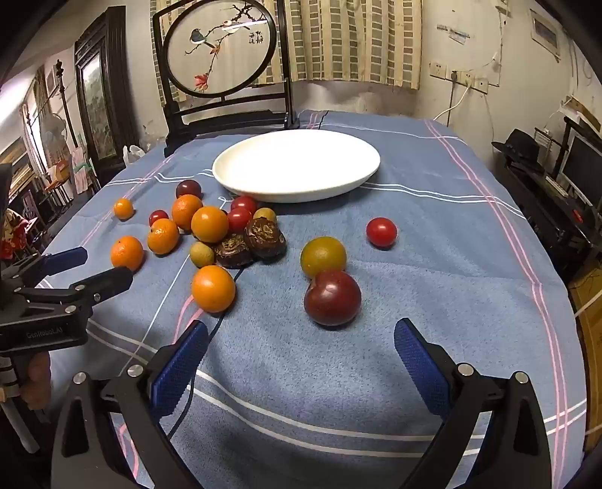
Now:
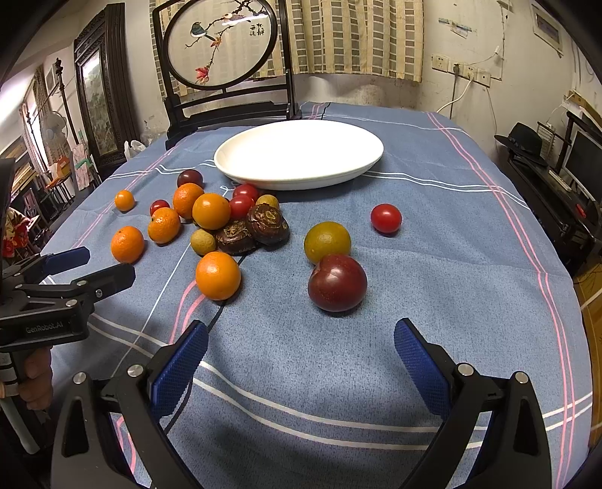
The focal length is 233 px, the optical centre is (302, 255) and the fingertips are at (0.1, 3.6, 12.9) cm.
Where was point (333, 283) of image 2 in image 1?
[328, 298]
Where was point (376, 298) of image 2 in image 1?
[370, 312]
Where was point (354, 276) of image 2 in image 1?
[348, 291]
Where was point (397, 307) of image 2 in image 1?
[390, 320]
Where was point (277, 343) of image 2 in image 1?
[275, 355]
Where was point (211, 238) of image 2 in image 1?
[209, 251]
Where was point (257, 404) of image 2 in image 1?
[255, 413]
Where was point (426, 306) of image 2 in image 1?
[419, 319]
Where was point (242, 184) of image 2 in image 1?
[240, 196]
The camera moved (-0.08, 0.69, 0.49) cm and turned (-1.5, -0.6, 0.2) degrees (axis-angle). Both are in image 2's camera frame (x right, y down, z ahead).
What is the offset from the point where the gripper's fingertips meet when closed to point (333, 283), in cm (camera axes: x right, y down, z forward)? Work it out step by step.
In image 1: (328, 298)
Lens distortion: small
Without the rotation = (328, 298) rotated by (1.5, 0.6, -0.2) degrees = (330, 292)
Shift in y = 292 − 283 = 9 px, too small to triangulate
Estimated depth ≈ 14.7 cm
Right of the camera = (x − centre x) × depth / focal length = (333 − 302) × 14.7 / 233 = 2.0 cm
Down from the camera = (y − centre y) × depth / focal length = (283 − 255) × 14.7 / 233 = 1.8 cm
From the fingertips = (right, down, depth) − fingertips = (2.0, 1.8, 14.7) − (0.1, 3.6, 12.9) = (1.9, -1.8, 1.8) cm
Is that point where the fingertips would close? no
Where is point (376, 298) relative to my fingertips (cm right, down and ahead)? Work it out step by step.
In image 1: (370, 312)
Lens distortion: small
Without the rotation = (370, 312) rotated by (1.5, 0.6, -0.2) degrees = (372, 306)
Shift in y = 306 − 298 = 8 px, too small to triangulate
Estimated depth ≈ 17.0 cm
Right of the camera ≈ 5.7 cm
Down from the camera ≈ 3.3 cm
From the fingertips = (right, down, depth) − fingertips = (5.7, 3.3, 17.0) − (0.1, 3.6, 12.9) = (5.6, -0.3, 4.1) cm
Is that point where the fingertips would close? no
